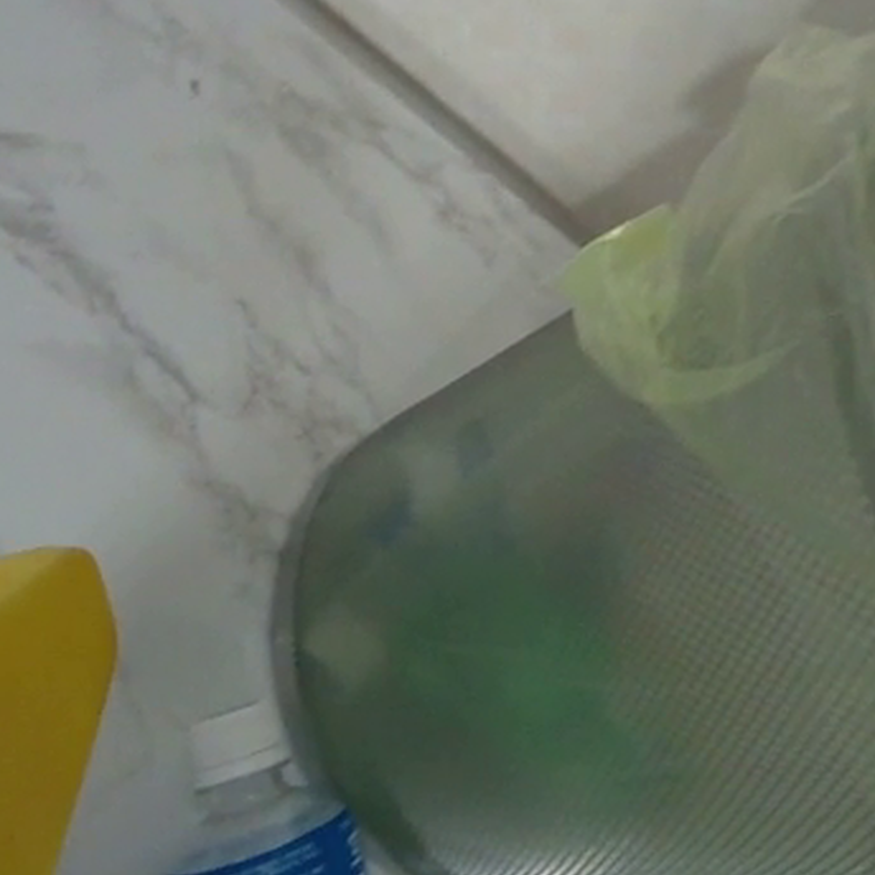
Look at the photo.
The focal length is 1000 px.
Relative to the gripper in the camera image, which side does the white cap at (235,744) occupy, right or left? left
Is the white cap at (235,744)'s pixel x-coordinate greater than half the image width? no
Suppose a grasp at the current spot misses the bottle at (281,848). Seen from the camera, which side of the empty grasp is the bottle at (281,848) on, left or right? left
